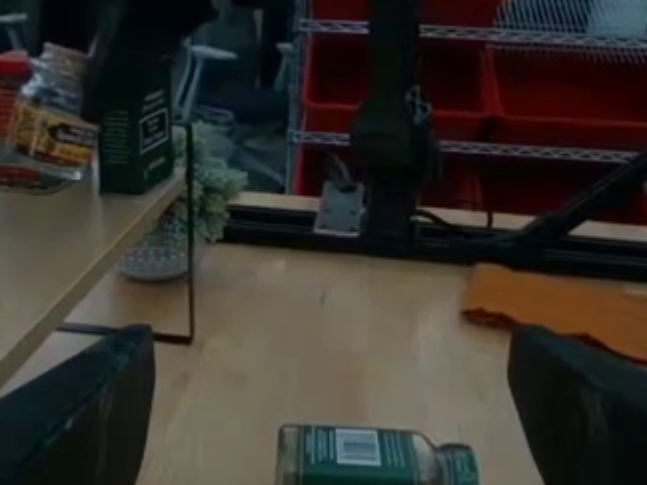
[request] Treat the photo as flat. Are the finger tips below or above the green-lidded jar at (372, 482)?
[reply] In the photo, the finger tips are above the green-lidded jar at (372, 482).
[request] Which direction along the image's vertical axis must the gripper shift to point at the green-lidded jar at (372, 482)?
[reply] It has to go down to point at the green-lidded jar at (372, 482).
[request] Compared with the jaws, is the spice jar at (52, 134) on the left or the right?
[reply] Left, that's it.
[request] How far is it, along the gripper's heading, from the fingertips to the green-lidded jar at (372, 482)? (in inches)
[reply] The green-lidded jar at (372, 482) is 6.9 inches ahead.
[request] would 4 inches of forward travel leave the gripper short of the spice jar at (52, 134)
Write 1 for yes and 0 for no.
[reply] 1
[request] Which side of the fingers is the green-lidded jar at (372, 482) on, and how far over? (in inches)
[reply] 1.5 inches to the right or so.
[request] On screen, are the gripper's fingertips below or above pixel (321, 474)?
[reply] The gripper's fingertips appear above pixel (321, 474) in the shot.
